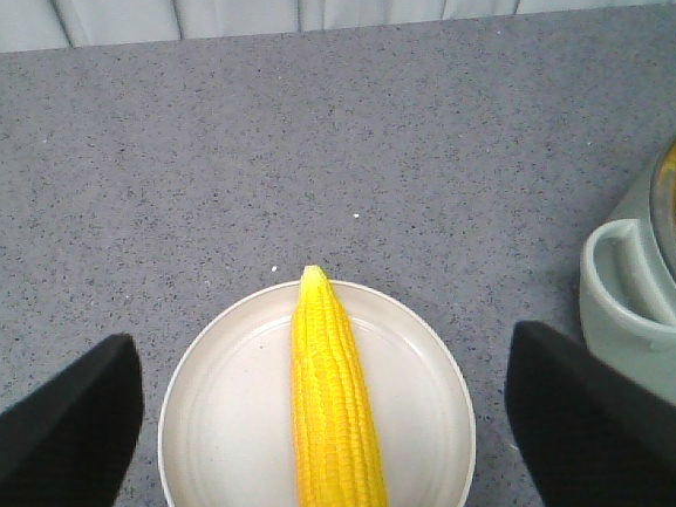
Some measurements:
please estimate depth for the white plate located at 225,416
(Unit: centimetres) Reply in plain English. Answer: Along the camera's viewing axis, the white plate located at 225,416 is 37.6 centimetres out.
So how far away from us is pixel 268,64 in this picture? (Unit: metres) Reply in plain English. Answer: Pixel 268,64 is at a depth of 0.574 metres.
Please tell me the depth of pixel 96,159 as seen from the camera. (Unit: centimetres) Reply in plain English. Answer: Along the camera's viewing axis, pixel 96,159 is 50.8 centimetres out.
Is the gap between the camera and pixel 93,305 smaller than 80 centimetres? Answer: yep
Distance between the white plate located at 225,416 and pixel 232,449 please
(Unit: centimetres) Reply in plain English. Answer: The estimated distance from pixel 232,449 to the white plate located at 225,416 is 2.1 centimetres.
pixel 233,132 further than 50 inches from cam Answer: nope
